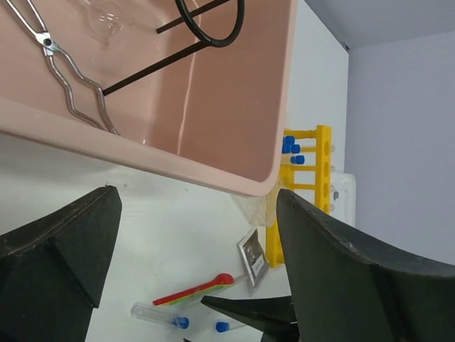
### What's the forward offset of the yellow holed rack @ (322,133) from the fingertips along the tool axis? Tell me briefly.
Something like 268 millimeters.

### lateral delta fingertips to the yellow holed rack
Tell me briefly.
From here, 173 millimeters to the right.

